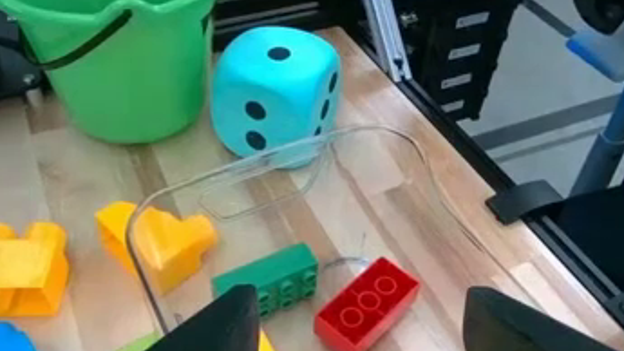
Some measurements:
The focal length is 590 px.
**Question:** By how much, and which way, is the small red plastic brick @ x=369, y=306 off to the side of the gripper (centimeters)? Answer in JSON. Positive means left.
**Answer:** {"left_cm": -2.2}

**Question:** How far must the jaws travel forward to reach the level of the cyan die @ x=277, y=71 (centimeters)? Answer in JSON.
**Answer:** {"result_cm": 33.0}

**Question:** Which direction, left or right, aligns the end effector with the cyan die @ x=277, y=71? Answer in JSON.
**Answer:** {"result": "left"}

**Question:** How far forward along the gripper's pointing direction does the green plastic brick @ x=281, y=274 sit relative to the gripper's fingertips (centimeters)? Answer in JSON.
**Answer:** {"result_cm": 22.3}

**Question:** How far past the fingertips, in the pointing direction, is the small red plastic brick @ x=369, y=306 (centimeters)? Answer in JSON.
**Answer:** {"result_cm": 21.6}

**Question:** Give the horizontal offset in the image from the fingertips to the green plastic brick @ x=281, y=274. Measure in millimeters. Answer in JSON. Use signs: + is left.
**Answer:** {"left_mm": 31}

